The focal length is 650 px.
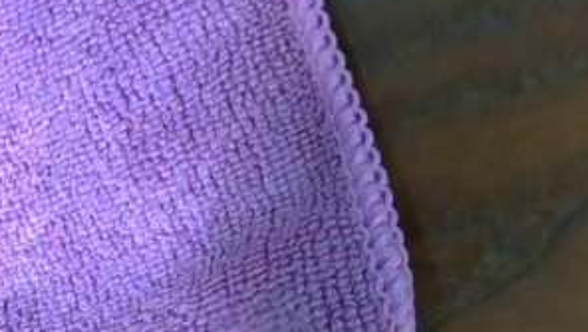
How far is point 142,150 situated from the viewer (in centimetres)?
9.9

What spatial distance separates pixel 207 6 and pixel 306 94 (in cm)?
1.9

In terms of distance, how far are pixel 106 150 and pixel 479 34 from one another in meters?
0.057

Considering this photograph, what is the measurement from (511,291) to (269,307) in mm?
36

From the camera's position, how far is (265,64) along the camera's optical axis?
9.4 centimetres

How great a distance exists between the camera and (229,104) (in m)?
0.096

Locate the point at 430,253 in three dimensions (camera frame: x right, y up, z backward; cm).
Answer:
(2.0, -1.3, -9.4)

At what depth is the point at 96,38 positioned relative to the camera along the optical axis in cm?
9.9

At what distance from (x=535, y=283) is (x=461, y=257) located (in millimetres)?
11

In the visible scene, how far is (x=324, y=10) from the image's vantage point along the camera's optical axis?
0.301ft

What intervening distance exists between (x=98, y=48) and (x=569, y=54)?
6.7 centimetres

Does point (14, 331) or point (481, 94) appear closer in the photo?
point (481, 94)

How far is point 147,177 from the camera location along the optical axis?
99 mm

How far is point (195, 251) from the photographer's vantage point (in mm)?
100

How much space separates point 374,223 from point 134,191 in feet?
0.121

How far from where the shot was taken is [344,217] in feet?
0.305

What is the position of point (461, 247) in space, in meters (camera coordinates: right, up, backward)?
(0.025, -0.012, -0.093)

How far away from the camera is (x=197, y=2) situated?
9.5 cm

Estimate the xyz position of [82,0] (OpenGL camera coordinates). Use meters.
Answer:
(-0.030, 0.024, -0.099)
